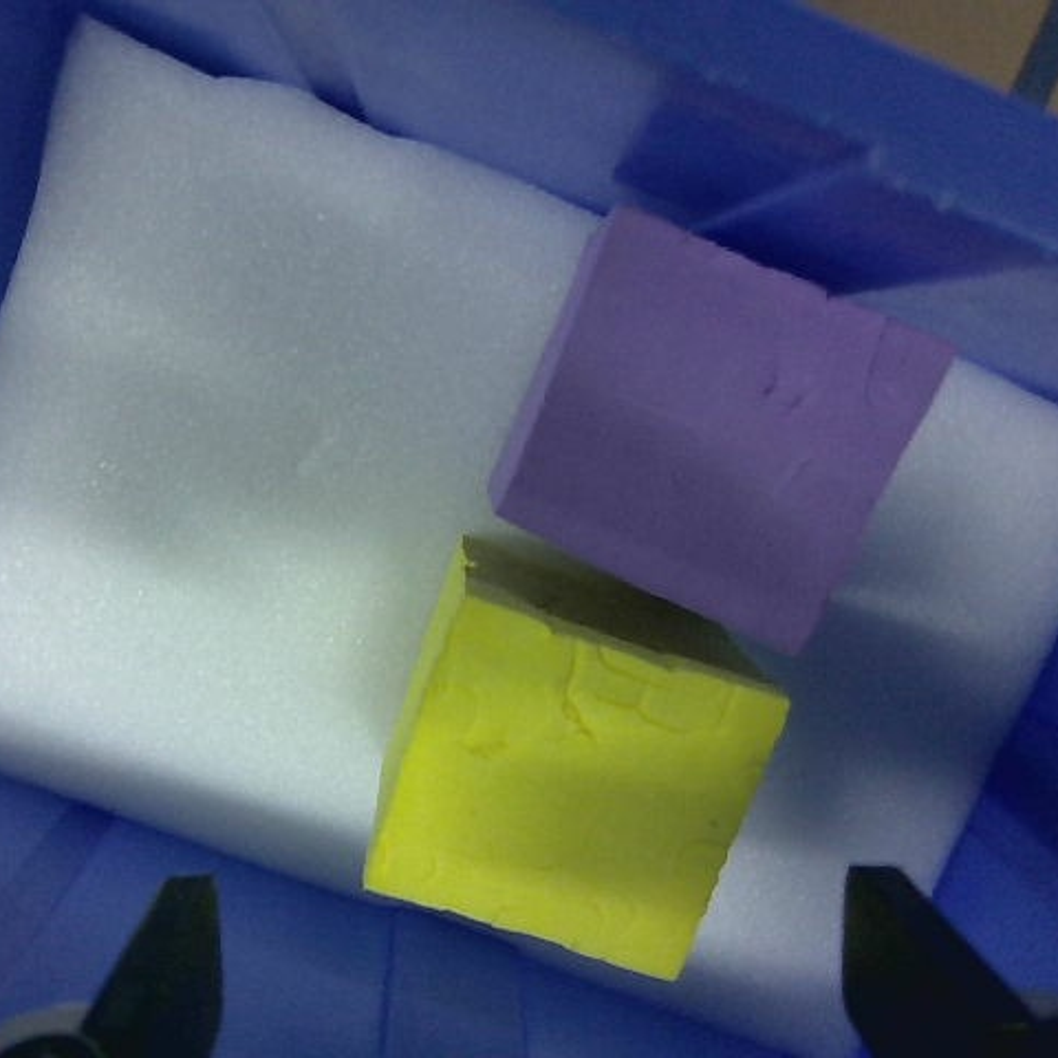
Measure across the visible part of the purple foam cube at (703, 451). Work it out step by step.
Physical size ≈ 5.6 cm
Edge pixels: (642, 588), (784, 275)
Apparent size = √((784 - 642)² + (588 - 275)²) = 344 px
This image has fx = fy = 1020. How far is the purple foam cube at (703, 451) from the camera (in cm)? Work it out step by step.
Distance from the camera = focal length × physical size / apparent size = 1020 × 5.6 / 344 = 16.6 cm
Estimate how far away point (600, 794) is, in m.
0.18
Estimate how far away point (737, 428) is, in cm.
16.9
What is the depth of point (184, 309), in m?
0.23
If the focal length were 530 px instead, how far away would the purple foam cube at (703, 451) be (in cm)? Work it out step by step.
Distance from the camera = focal length × physical size / apparent size = 530 × 5.6 / 344 = 8.6 cm
